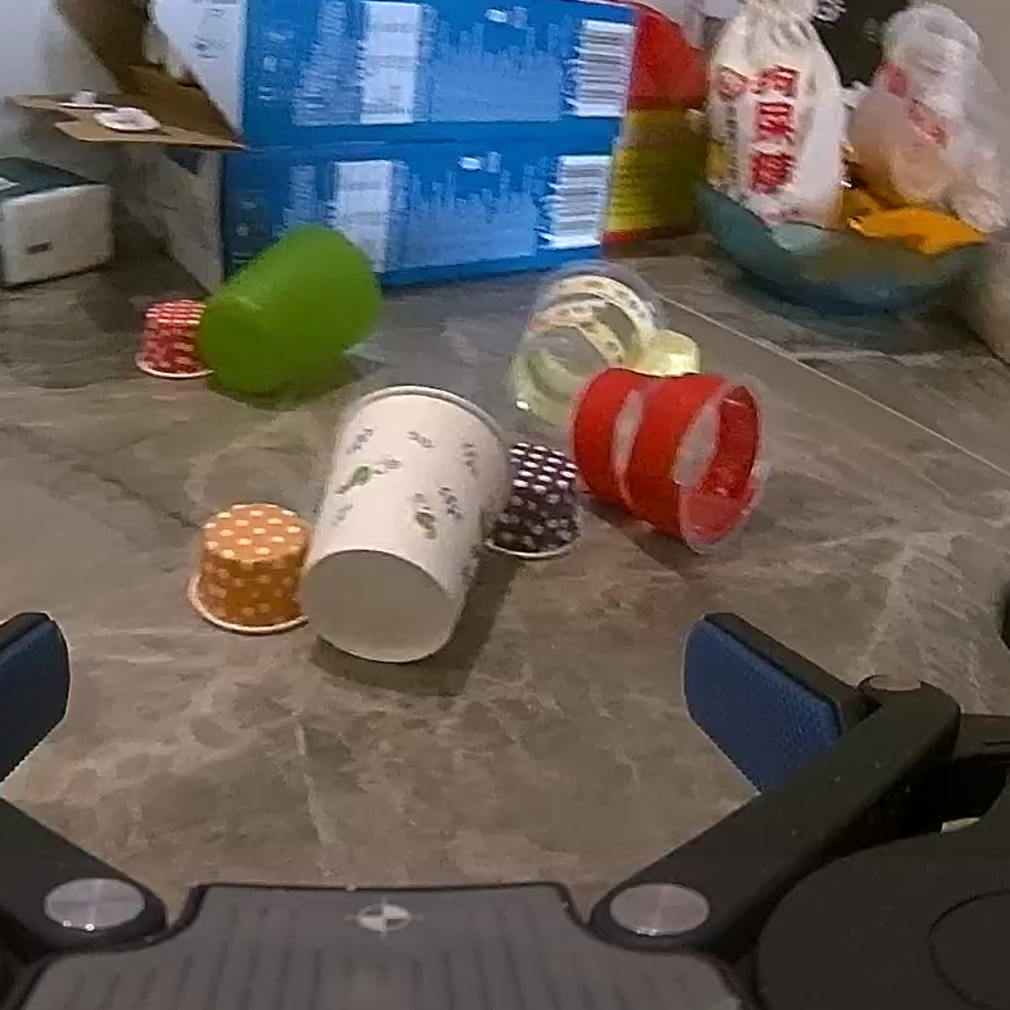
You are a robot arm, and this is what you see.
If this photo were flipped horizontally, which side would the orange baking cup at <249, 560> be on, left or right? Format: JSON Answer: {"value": "right"}
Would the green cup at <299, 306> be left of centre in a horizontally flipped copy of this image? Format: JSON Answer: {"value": "no"}
